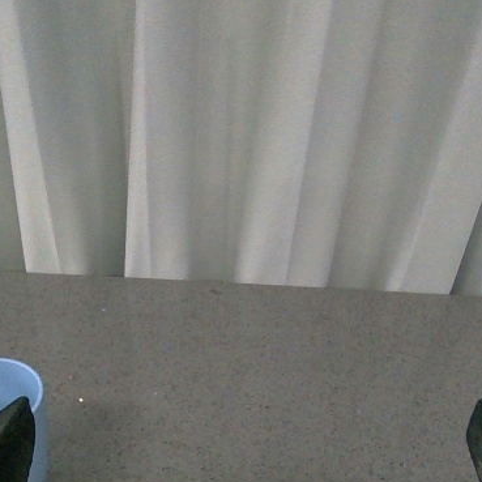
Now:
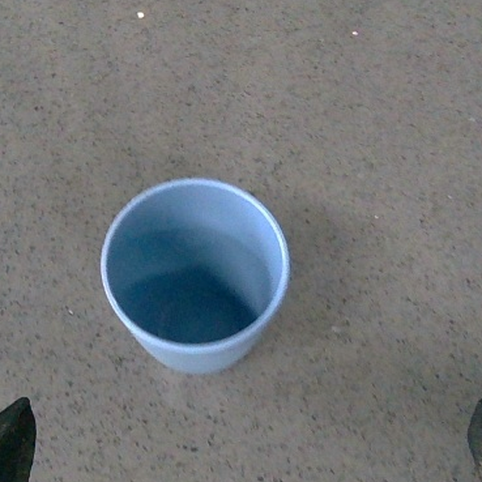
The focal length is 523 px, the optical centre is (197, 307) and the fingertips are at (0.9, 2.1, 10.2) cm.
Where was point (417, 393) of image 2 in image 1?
out of view
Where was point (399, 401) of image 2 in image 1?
out of view
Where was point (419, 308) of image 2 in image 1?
[174, 445]
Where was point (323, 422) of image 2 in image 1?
out of view
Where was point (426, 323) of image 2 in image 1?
[181, 453]
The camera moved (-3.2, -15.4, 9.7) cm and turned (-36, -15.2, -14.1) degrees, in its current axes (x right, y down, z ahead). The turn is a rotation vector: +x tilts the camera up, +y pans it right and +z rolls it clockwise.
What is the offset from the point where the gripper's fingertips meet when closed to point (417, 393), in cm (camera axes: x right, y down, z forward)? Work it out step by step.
Same point in image 1: out of view, so can't triangulate
Estimated depth ≈ 29.9 cm
Right of the camera = (x - centre x) * depth / focal length = (417 - 197) * 29.9 / 523 = 12.6 cm
Down from the camera = (y - centre y) * depth / focal length = (393 - 307) * 29.9 / 523 = 4.9 cm
From the fingertips = (right, down, depth) - fingertips = (12.6, 4.9, 29.9) - (0.9, 2.1, 10.2) = (11.7, 2.8, 19.7) cm
Between the fingers? no
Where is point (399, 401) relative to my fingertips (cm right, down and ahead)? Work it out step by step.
Same point in image 1: out of view, so can't triangulate
Estimated depth ≈ 29.8 cm
Right of the camera = (x - centre x) * depth / focal length = (399 - 197) * 29.8 / 523 = 11.5 cm
Down from the camera = (y - centre y) * depth / focal length = (401 - 307) * 29.8 / 523 = 5.4 cm
From the fingertips = (right, down, depth) - fingertips = (11.5, 5.4, 29.8) - (0.9, 2.1, 10.2) = (10.6, 3.3, 19.6) cm
Between the fingers? no
